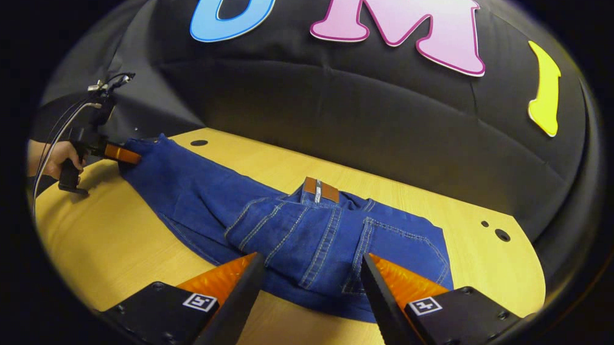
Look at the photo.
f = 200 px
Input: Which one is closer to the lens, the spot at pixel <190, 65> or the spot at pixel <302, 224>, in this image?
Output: the spot at pixel <302, 224>
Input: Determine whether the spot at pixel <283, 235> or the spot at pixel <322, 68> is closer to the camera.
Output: the spot at pixel <283, 235>
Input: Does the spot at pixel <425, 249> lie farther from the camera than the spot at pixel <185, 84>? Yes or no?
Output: no
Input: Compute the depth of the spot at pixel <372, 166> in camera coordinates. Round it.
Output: about 47 centimetres
